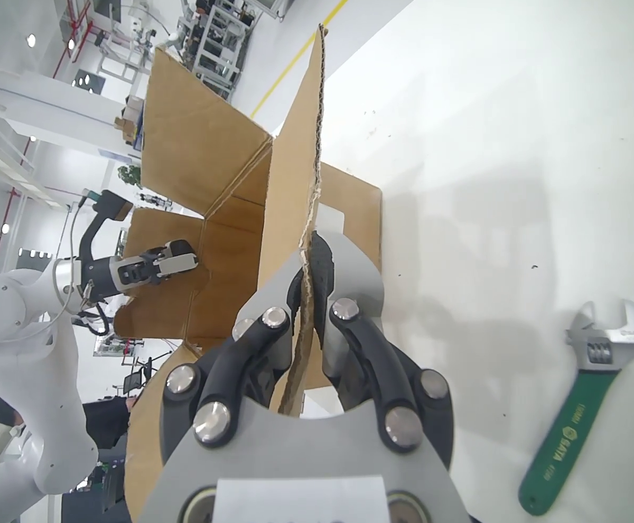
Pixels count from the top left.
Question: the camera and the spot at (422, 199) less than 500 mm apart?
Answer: yes

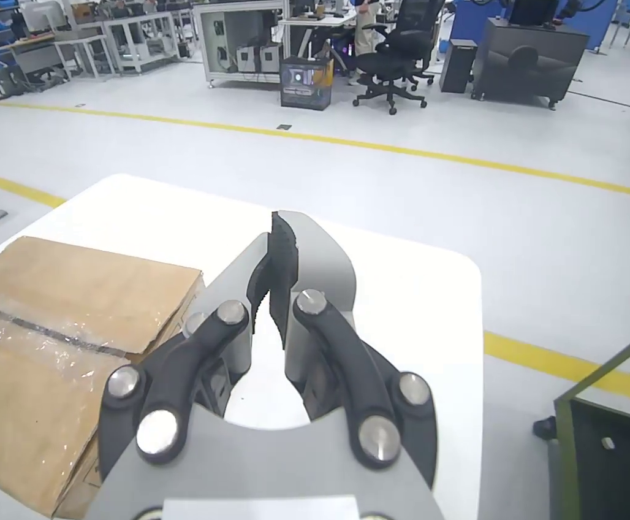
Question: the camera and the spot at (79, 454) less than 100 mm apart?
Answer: no

